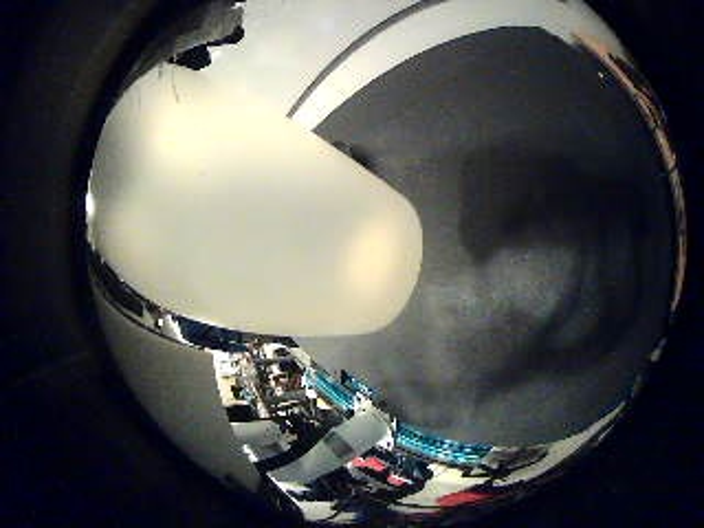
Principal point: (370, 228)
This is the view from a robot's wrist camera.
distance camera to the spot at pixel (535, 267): 14.4 cm.
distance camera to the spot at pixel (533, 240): 15.2 cm.
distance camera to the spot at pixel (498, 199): 19.0 cm.
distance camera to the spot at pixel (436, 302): 20.6 cm.
